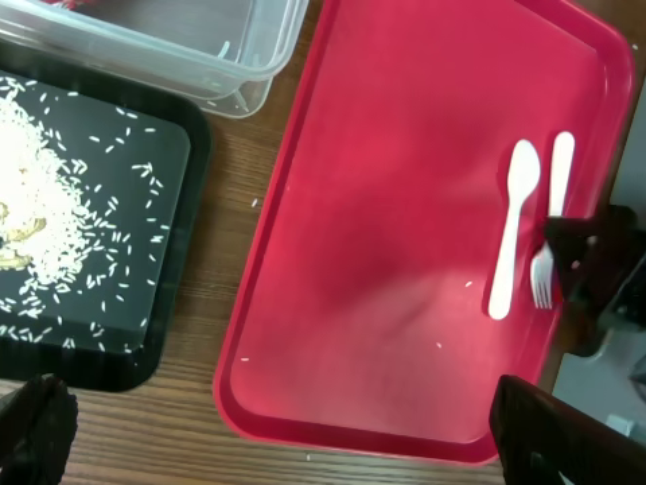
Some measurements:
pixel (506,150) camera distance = 39.2 centimeters
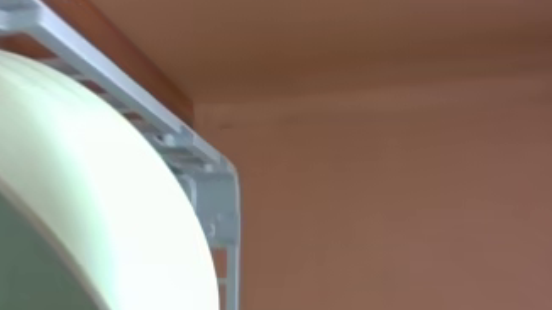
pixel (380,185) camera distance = 64.5 centimeters
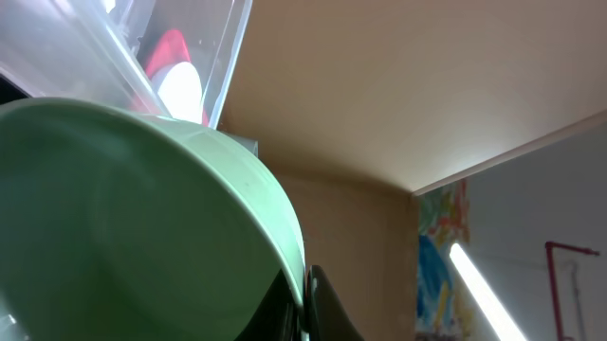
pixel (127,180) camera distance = 12.4 centimeters
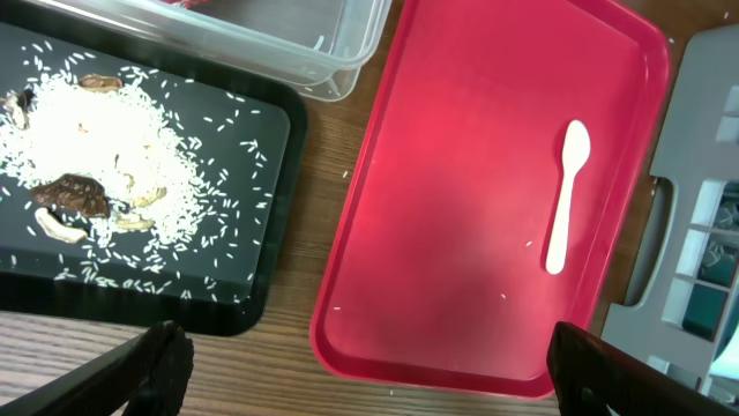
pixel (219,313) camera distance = 29.4 centimeters
